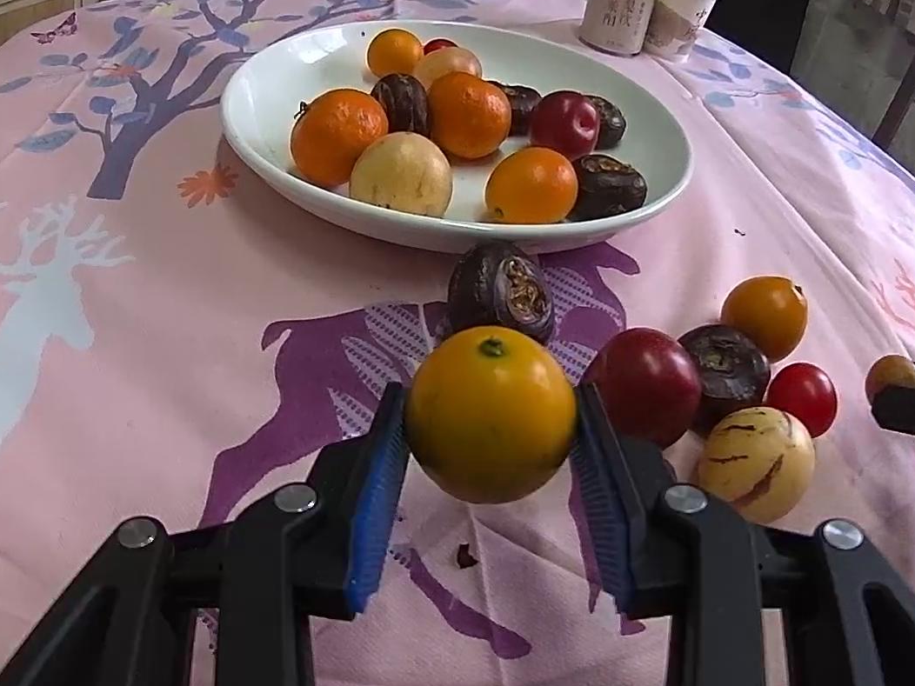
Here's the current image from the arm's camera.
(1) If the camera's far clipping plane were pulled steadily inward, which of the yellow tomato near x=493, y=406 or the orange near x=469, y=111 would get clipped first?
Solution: the orange
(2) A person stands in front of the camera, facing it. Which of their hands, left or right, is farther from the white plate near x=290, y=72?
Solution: left
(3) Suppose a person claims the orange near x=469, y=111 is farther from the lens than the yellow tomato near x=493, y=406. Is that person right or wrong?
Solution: right
